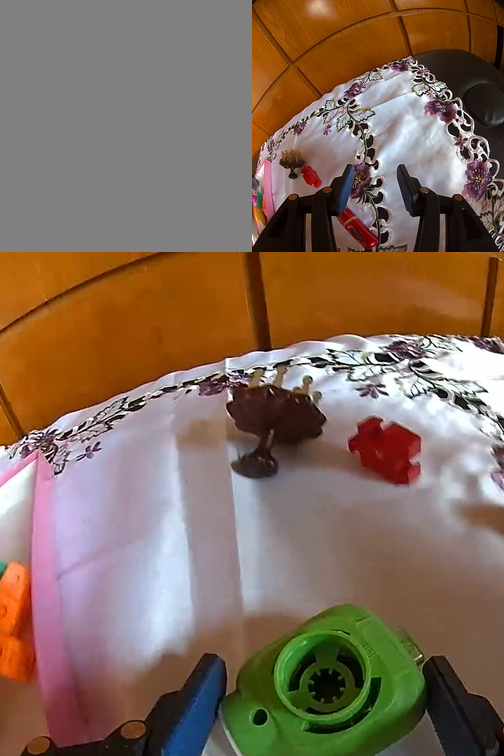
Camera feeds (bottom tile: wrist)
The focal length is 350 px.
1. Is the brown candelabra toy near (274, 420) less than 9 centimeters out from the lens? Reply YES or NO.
NO
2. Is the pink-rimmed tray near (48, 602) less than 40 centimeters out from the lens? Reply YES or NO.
YES
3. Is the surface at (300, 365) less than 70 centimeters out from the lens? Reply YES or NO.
YES
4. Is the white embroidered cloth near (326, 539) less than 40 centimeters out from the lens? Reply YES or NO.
YES
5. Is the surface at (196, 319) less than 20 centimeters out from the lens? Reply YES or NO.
NO
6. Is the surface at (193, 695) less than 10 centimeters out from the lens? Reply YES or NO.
YES
